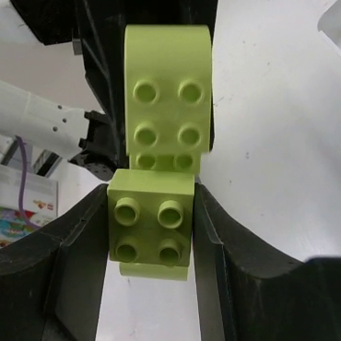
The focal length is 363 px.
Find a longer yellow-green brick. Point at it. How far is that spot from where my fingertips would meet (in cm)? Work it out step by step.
Where the fingertips would meet: pixel (151, 191), depth ≈ 14.9 cm
Longer yellow-green brick: pixel (167, 97), depth ≈ 13.2 cm
Forward = object depth − fingertip depth = 13.2 − 14.9 = -1.7 cm
Right of the fingertips ≈ 0.6 cm
Down from the fingertips ≈ -3.6 cm
Distance = √(forward² + right² + down²) = √((-1.7)² + 0.6² + (-3.6)²) = 4.0 cm
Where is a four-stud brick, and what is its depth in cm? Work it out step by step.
Pixel: (150, 221)
Opposite edges: (145, 276), (151, 170)
Size in the image = √((151 − 145)² + (276 − 170)²) = 106 px
True size ≈ 4.1 cm
Depth = focal length × true size ÷ size in the image = 363 × 4.1 ÷ 106 = 14.0 cm
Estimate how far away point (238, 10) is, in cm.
59.1
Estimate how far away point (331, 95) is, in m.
0.396
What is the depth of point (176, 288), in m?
0.477
